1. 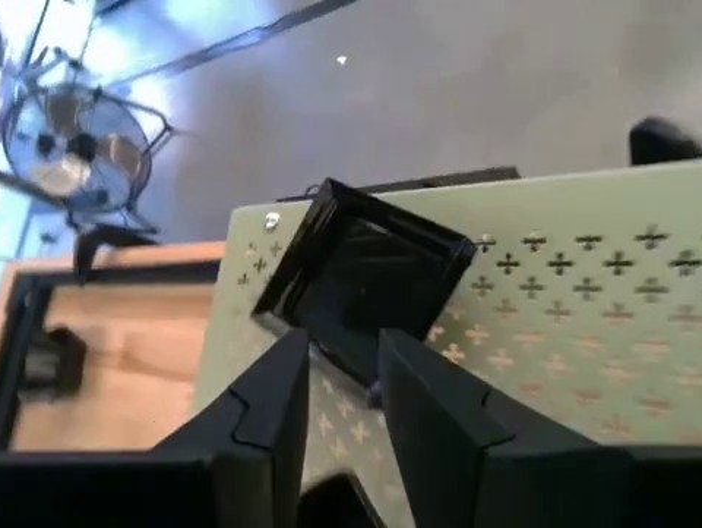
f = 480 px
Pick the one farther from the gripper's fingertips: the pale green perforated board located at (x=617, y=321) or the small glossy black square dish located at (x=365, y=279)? the pale green perforated board
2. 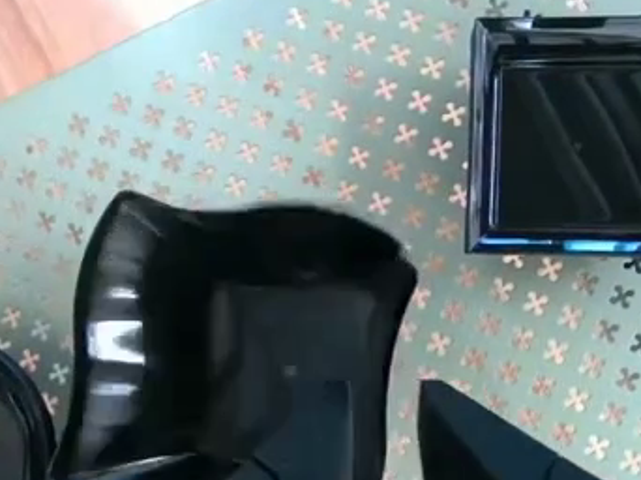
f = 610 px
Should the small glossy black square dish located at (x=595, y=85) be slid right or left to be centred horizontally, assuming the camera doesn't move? left
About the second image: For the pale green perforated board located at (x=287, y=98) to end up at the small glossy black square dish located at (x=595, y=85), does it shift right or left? right
